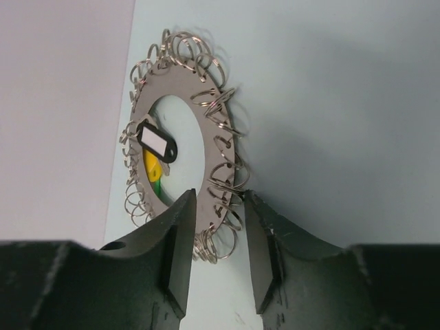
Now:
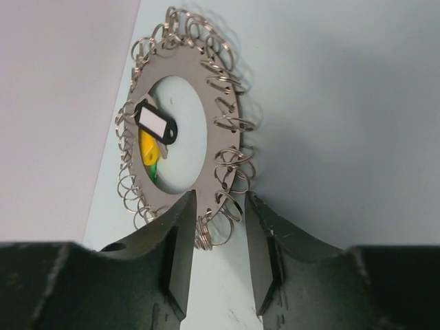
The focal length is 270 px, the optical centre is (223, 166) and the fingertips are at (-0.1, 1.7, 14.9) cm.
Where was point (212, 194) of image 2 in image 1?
[213, 207]
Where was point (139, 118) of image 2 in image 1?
[141, 138]
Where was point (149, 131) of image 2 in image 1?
[151, 150]
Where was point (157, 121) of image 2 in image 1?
[158, 140]
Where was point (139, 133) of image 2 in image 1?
[143, 152]
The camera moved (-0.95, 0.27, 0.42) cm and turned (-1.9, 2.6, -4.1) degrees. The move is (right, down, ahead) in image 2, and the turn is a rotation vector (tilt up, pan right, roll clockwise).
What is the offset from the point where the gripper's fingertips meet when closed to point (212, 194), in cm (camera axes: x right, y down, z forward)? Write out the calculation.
In image 1: (213, 207)
Lens distortion: small
With the camera's turn undone = (213, 207) rotated by (1.9, -2.6, 4.1) degrees = (198, 197)
Parallax in x = 198 - 212 = -14 px
Pixels from centre = 198 - 223 = -25 px
Depth = (focal length × move right - pixels from centre × move ahead) / parallax = (270 × (-0.95) - (-25) × 0.42) / (-14) = (-256.5 - (-10.5)) / (-14) = -246 / (-14) = 17.6 cm
Right of the camera = (x - centre x) × depth / focal length = (212 - 223) × 17.6 / 270 = -0.7 cm
Down from the camera = (y - centre y) × depth / focal length = (194 - 166) × 17.6 / 270 = 1.8 cm
Offset = (right, down, depth) - fingertips = (-0.7, 1.8, 17.6) - (-0.1, 1.7, 14.9) = (-0.6, 0.1, 2.7) cm
Between the fingers? no
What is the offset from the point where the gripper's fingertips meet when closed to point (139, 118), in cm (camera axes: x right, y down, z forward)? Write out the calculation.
In image 1: (141, 138)
Lens distortion: small
With the camera's turn undone = (141, 138) rotated by (1.9, -2.6, 4.1) degrees = (130, 122)
Parallax in x = 130 - 139 = -9 px, too small to triangulate
Depth by eye ≈ 23.4 cm
Right of the camera = (x - centre x) × depth / focal length = (139 - 223) × 23.4 / 270 = -7.3 cm
Down from the camera = (y - centre y) × depth / focal length = (118 - 166) × 23.4 / 270 = -4.2 cm
Offset = (right, down, depth) - fingertips = (-7.3, -4.2, 23.4) - (-0.1, 1.7, 14.9) = (-7.2, -5.9, 8.5) cm
Between the fingers? no
